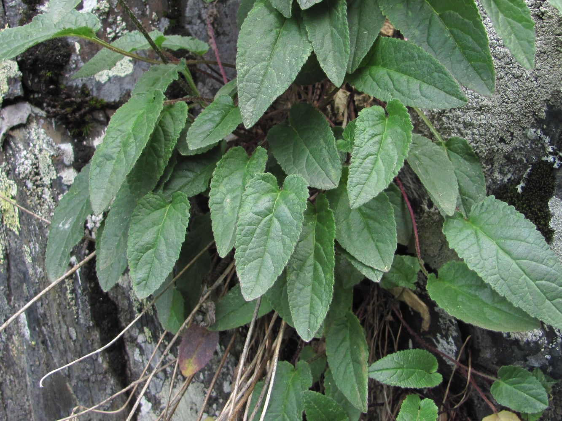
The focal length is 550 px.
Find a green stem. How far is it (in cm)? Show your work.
Pixel: (428, 124)
Endpoints: (415, 107), (443, 142)
Size in pixels = sqrt((443 - 415)**2 + (142 - 107)**2) = 45 px
Physical size ~ 2.2 cm
Distance from the camera = focal length * physical size / size in pixels = 550 * 2.2 / 45 = 26.9 cm
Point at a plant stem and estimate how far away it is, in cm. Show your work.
Pixel: (413, 225)
Endpoints: (396, 177), (426, 277)
Size in pixels = sqrt((426 - 396)**2 + (277 - 177)**2) = 104 px
Physical size ~ 5.0 cm
Distance from the camera = focal length * physical size / size in pixels = 550 * 5.0 / 104 = 26.4 cm
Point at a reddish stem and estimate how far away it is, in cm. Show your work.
Pixel: (215, 49)
Endpoints: (207, 14), (225, 84)
Size in pixels = sqrt((225 - 207)**2 + (84 - 14)**2) = 72 px
Physical size ~ 4.1 cm
Distance from the camera = focal length * physical size / size in pixels = 550 * 4.1 / 72 = 31.3 cm
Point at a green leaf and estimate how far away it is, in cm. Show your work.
Pixel: (312, 269)
Endpoints: (305, 340), (321, 194)
Size in pixels = sqrt((321 - 305)**2 + (340 - 194)**2) = 147 px
Physical size ~ 6.1 cm
Distance from the camera = focal length * physical size / size in pixels = 550 * 6.1 / 147 = 22.8 cm
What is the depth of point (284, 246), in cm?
21.6
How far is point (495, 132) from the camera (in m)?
0.259
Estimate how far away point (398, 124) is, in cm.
22.3
